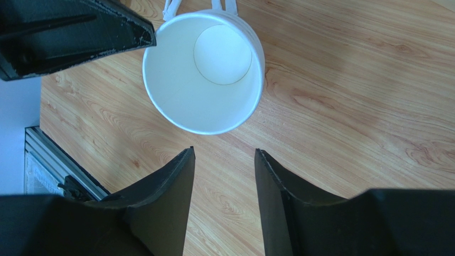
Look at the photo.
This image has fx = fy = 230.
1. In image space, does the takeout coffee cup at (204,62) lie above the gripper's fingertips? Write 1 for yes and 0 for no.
1.
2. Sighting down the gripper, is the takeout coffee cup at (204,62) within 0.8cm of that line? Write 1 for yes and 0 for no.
0
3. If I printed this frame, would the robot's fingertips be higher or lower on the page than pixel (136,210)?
The robot's fingertips are higher in the frame.
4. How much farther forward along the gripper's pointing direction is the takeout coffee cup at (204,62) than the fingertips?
10.0cm from the fingertips.
